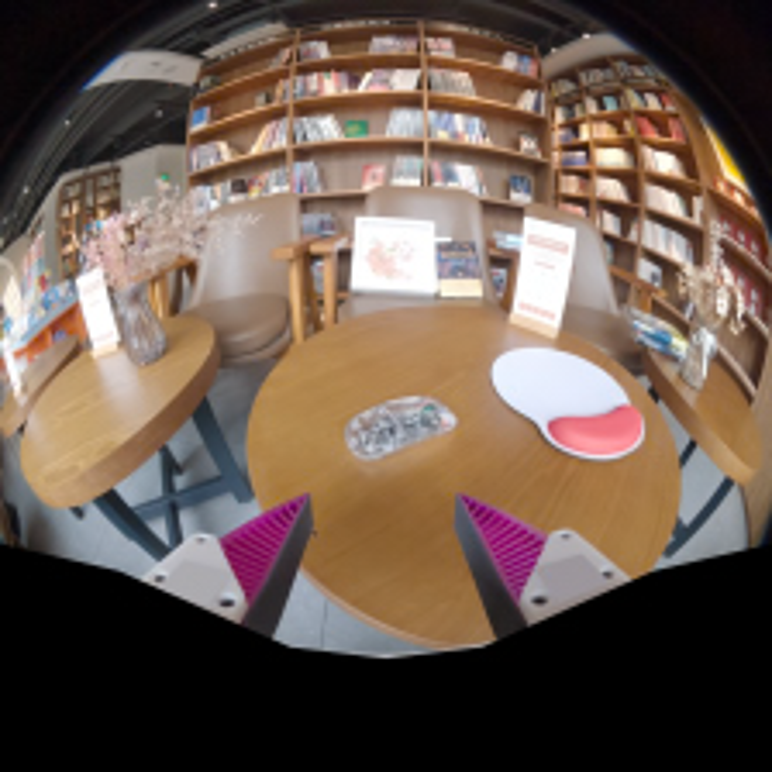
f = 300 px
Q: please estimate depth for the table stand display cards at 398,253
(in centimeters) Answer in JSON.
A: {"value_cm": 100.1}
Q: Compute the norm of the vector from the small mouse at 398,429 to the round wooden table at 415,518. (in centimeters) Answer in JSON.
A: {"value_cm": 9.3}
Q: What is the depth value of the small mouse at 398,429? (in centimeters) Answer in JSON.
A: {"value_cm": 29.3}
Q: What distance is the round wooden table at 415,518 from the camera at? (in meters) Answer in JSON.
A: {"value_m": 0.229}
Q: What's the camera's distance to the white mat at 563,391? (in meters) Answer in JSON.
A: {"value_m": 0.377}
